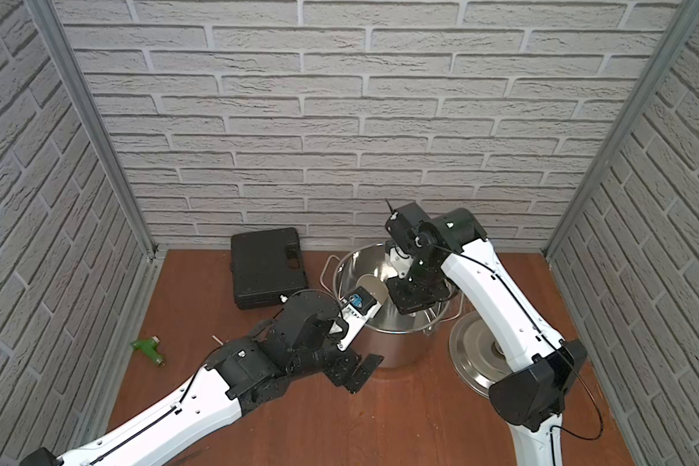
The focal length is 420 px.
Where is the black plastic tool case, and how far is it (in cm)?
(258, 258), 114.9 cm
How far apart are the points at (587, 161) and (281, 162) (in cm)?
75.9
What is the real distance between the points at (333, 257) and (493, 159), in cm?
47.2
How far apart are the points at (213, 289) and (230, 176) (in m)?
0.30
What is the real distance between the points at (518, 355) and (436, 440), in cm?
41.5
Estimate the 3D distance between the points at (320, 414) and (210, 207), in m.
0.64
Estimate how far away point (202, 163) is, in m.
1.05
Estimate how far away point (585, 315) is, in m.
1.11
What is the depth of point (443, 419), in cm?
91.1
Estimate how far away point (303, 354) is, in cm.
56.5
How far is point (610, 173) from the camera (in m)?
1.02
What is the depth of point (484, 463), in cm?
85.4
